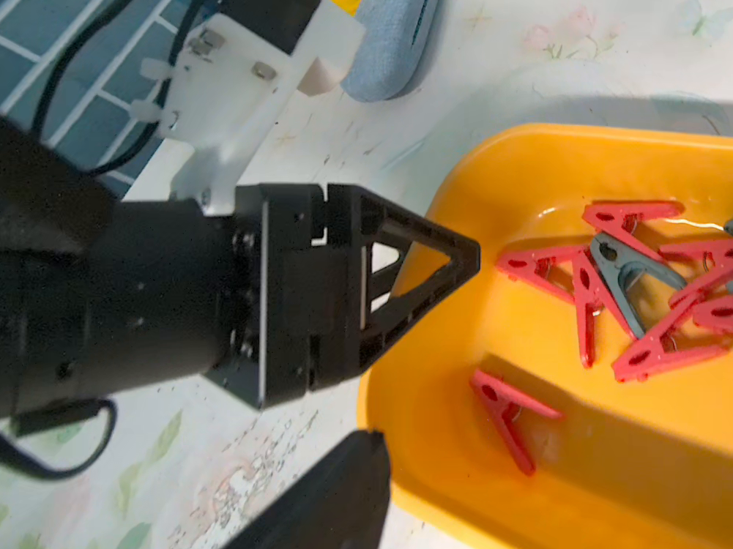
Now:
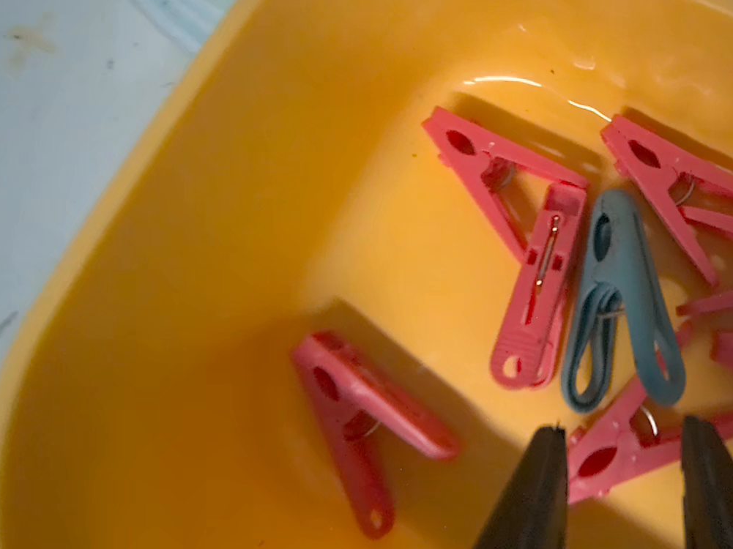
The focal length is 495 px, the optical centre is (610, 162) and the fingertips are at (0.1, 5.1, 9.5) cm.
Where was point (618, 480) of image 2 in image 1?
[651, 369]
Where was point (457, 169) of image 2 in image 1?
[520, 276]
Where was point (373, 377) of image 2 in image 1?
[512, 384]
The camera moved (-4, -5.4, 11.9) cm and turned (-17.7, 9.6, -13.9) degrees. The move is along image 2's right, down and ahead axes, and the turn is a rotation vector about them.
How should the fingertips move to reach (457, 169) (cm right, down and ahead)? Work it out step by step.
Match in image 1: (520, 276)
Lens distortion: small, but non-square pixels can throw off triangulation
Depth ~ 15.8 cm
Right of the camera = (x - centre x) * depth / focal length = (457 - 610) * 15.8 / 495 = -4.9 cm
Down from the camera = (y - centre y) * depth / focal length = (169 - 162) * 15.8 / 495 = 0.2 cm
Offset = (right, down, depth) - fingertips = (-4.9, 0.2, 15.8) - (0.1, 5.1, 9.5) = (-5.0, -4.9, 6.3) cm
Between the fingers? no
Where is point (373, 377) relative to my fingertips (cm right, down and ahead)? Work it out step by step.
Match in image 1: (512, 384)
Lens distortion: small
Corrected for the turn = (512, 384) rotated by (17.7, -9.6, 13.9) degrees = (401, 188)
Parallax in y = 188 - 377 = -189 px
Pixels from centre = 188 - 162 = 26 px
Depth = (focal length * move down - pixels from centre * move ahead) / parallax = (495 * (-5.4) - 26 * 11.9) / (-189) = (-2673 - 309.4) / (-189) = -2982.4 / (-189) = 15.8 cm
Right of the camera ~ -7.6 cm
Down from the camera ~ 6.4 cm
Offset = (right, down, depth) - fingertips = (-7.6, 6.4, 15.8) - (0.1, 5.1, 9.5) = (-7.7, 1.3, 6.3) cm
Between the fingers? no
